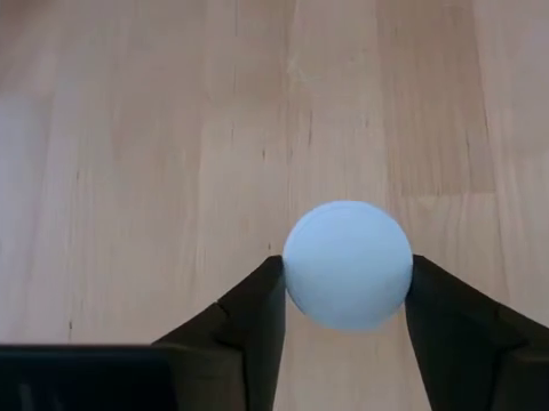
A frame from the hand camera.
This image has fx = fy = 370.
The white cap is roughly 3.4 centimeters across.
